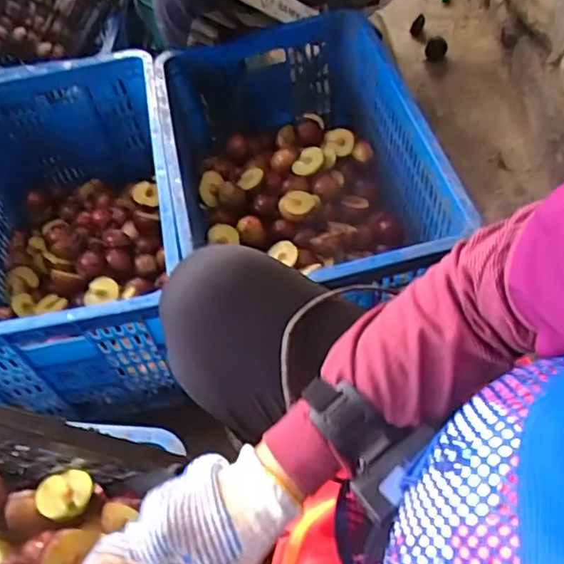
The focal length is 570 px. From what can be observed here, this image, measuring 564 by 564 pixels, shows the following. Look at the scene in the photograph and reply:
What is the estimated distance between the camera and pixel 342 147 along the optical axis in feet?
3.623

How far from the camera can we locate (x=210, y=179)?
3.320 feet

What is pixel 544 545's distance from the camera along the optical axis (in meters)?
0.223

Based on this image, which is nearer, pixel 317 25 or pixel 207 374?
pixel 207 374

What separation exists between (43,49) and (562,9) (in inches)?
38.45

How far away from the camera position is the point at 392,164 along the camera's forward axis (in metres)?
0.971

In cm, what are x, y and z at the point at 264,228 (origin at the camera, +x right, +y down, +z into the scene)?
(-3.1, -9.0, 97.0)

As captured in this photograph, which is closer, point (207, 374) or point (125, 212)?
point (207, 374)

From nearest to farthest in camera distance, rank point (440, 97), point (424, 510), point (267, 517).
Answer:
point (424, 510) → point (267, 517) → point (440, 97)

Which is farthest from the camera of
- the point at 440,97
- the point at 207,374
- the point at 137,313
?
the point at 440,97

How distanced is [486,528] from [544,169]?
955mm

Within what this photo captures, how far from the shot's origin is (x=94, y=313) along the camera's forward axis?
2.255 ft

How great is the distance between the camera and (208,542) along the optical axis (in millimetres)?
358

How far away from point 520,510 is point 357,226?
789 mm

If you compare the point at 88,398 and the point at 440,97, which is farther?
the point at 440,97

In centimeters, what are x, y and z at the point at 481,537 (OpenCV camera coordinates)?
(8.8, 11.3, 25.2)

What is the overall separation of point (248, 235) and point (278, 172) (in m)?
0.140

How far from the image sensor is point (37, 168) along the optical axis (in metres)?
1.105

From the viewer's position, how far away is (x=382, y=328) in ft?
1.289

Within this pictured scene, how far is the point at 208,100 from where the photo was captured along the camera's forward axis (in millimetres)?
1091

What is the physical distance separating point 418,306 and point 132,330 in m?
0.471

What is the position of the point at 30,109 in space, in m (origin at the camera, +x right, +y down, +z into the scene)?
(-0.463, -0.317, 1.037)

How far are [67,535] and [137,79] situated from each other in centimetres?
78.4
